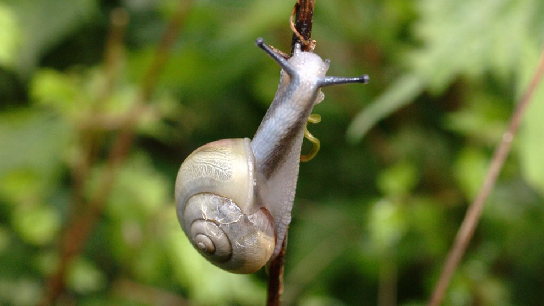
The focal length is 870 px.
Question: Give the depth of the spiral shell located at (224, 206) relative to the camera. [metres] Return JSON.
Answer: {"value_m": 0.128}

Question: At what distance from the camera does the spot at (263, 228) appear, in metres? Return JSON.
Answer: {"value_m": 0.125}

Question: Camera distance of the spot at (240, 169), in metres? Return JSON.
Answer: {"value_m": 0.129}

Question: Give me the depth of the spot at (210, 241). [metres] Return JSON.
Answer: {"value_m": 0.126}

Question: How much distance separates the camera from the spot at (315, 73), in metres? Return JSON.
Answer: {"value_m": 0.129}

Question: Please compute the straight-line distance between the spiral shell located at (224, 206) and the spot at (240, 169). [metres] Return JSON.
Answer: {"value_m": 0.006}

